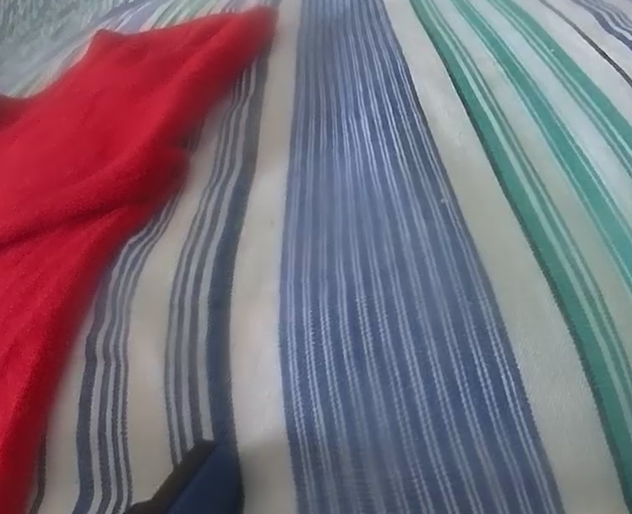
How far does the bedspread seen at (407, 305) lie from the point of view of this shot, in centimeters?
11.7
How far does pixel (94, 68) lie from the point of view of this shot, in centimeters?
31.7
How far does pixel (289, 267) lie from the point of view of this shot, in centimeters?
13.9
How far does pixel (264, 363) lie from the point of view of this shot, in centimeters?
11.8
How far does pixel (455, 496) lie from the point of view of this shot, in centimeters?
8.2
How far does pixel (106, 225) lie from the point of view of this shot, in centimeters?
17.2
